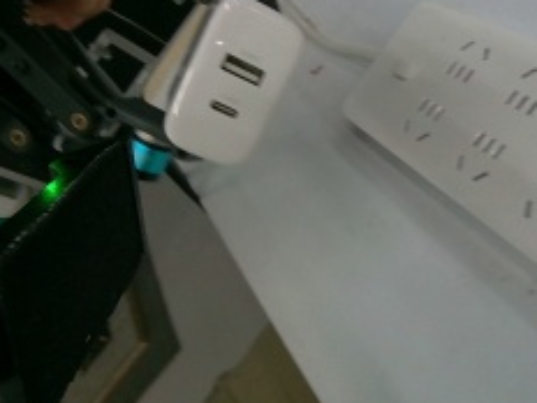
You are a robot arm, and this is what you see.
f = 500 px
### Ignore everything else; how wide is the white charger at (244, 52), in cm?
Approximately 2.9 centimeters

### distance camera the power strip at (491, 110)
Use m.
Approximately 0.243 meters

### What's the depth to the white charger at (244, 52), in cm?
Approximately 14.6 centimeters

